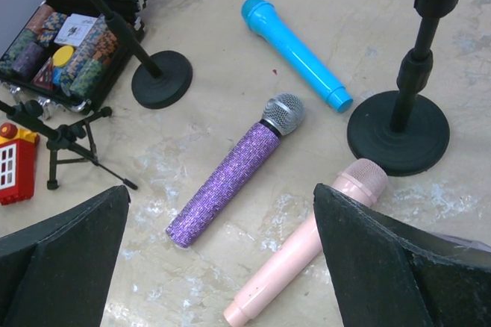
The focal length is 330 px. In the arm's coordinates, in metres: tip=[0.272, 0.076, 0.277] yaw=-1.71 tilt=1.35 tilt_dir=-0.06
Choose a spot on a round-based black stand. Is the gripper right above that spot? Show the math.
Round-based black stand: pixel (157, 91)
Where the gripper would land: (294, 282)
Error right in the picture ≈ -0.183 m
Error up in the picture ≈ 0.296 m
Picture right, in the arm's axes = (cos(yaw), sin(yaw)) = (cos(-1.71), sin(-1.71)) = (-0.139, -0.990)
Picture up, in the arm's axes = (-sin(yaw), cos(yaw)) = (0.990, -0.139)
Move = error right * picture right + error up * picture up = -0.183 * (-0.139, -0.990) + 0.296 * (0.990, -0.139) = (0.318, 0.140) m
Target = tip + move = (0.272, 0.076) + (0.318, 0.140) = (0.590, 0.216) m
Length of the move = sqrt(0.318^2 + 0.140^2) = 0.347 m
Lined up (within 0.02 m)? 0.347 >= 0.02, so no
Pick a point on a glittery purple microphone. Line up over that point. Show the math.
Glittery purple microphone: pixel (282, 117)
Where the gripper would land: (294, 282)
Error right in the picture ≈ 0.013 m, ignoring height (the point only appears left of the landing spot because of the viewpoint)
Error up in the picture ≈ 0.186 m
Picture right, in the arm's axes = (cos(yaw), sin(yaw)) = (cos(-1.71), sin(-1.71)) = (-0.139, -0.990)
Picture up, in the arm's axes = (-sin(yaw), cos(yaw)) = (0.990, -0.139)
Move = error right * picture right + error up * picture up = 0.013 * (-0.139, -0.990) + 0.186 * (0.990, -0.139) = (0.182, -0.039) m
Target = tip + move = (0.272, 0.076) + (0.182, -0.039) = (0.454, 0.037) m
Length of the move = sqrt(0.182^2 + (-0.039)^2) = 0.186 m
Lined up before the move (within 0.02 m)? 0.186 >= 0.02, so no
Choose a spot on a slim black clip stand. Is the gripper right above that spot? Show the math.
Slim black clip stand: pixel (398, 132)
Where the gripper would land: (294, 282)
Error right in the picture ≈ 0.142 m
Error up in the picture ≈ 0.155 m
Picture right, in the arm's axes = (cos(yaw), sin(yaw)) = (cos(-1.71), sin(-1.71)) = (-0.139, -0.990)
Picture up, in the arm's axes = (-sin(yaw), cos(yaw)) = (0.990, -0.139)
Move = error right * picture right + error up * picture up = 0.142 * (-0.139, -0.990) + 0.155 * (0.990, -0.139) = (0.134, -0.162) m
Target = tip + move = (0.272, 0.076) + (0.134, -0.162) = (0.406, -0.086) m
Length of the move = sqrt(0.134^2 + (-0.162)^2) = 0.210 m
Lined up (within 0.02 m)? 0.210 >= 0.02, so no
